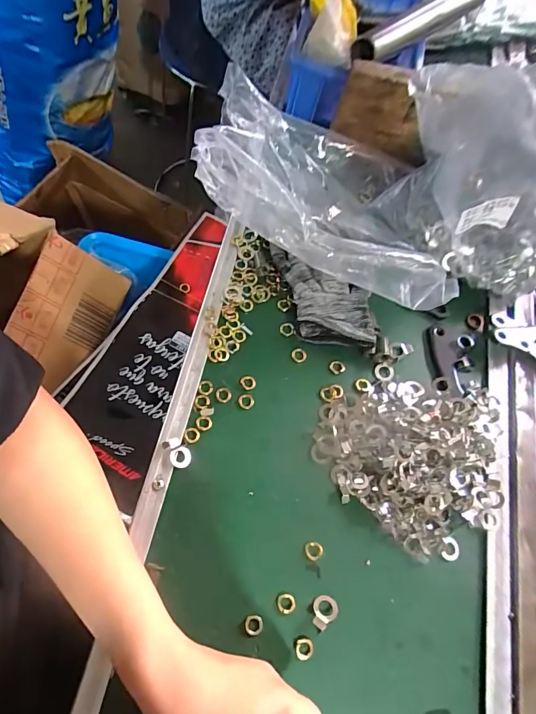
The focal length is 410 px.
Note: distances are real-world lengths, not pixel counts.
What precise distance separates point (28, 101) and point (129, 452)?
3.397 ft

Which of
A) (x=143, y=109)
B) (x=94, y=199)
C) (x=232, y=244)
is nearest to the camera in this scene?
(x=232, y=244)

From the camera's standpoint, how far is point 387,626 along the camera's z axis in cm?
27.8

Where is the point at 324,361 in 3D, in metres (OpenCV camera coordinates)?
(0.047, 0.009, 0.372)

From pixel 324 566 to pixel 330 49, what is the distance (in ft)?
1.563

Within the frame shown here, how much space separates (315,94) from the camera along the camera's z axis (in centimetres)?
50.4

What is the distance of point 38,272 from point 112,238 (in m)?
0.123

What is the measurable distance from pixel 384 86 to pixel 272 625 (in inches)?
18.71

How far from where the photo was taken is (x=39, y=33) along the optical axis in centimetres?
95.8

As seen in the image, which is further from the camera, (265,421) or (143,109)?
(143,109)

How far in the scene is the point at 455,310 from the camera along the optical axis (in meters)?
0.424

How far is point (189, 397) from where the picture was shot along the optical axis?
1.078ft

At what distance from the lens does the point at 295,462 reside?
32.2 cm

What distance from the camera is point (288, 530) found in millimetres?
295

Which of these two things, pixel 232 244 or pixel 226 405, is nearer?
pixel 226 405

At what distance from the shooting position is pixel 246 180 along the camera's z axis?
1.367 ft

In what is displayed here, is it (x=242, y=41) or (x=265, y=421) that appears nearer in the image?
(x=265, y=421)

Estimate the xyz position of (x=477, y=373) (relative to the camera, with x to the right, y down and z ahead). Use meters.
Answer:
(0.182, 0.020, 0.392)

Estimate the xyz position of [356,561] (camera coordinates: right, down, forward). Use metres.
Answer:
(0.064, 0.155, 0.297)

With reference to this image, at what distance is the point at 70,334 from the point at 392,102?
0.416 m

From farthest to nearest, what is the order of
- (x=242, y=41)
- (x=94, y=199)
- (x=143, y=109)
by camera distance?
(x=143, y=109) > (x=94, y=199) > (x=242, y=41)

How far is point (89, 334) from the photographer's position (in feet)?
1.618

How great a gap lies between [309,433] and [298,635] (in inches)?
5.86
